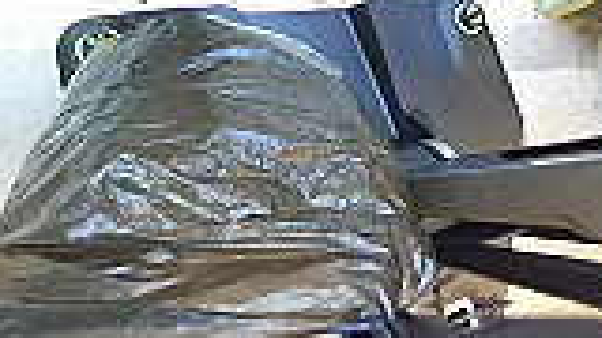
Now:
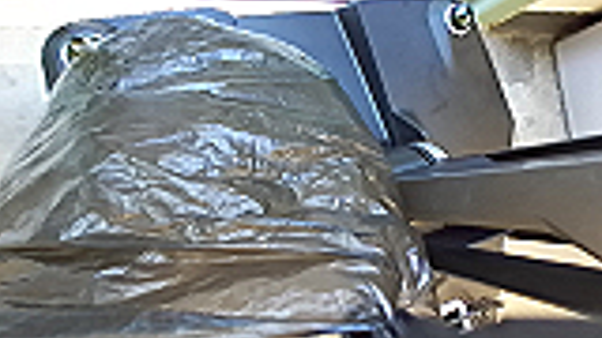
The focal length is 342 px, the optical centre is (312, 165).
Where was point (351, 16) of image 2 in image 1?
[362, 15]
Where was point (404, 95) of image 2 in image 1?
[413, 93]
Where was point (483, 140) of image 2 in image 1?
[493, 138]
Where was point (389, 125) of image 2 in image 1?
[396, 120]
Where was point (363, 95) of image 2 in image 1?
[373, 93]
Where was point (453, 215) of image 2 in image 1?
[465, 212]
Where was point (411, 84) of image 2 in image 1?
[422, 83]
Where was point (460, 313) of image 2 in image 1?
[468, 312]
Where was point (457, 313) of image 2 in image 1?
[462, 313]
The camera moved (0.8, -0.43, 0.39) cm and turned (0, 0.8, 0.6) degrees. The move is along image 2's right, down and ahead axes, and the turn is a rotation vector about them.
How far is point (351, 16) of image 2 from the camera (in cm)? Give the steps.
In image 1: (362, 15)
Lens distortion: small
Corrected for the turn = (362, 15) rotated by (0, -0.8, -0.6) degrees = (356, 15)
Parallax in x = 356 - 351 = 5 px, too small to triangulate
Estimated depth: about 53.5 cm
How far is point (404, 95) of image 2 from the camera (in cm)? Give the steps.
In image 1: (413, 93)
Lens distortion: small
Corrected for the turn = (413, 93) rotated by (0, -0.8, -0.6) degrees = (407, 92)
Parallax in x = 407 - 404 = 3 px, too small to triangulate
Estimated depth: about 52.0 cm
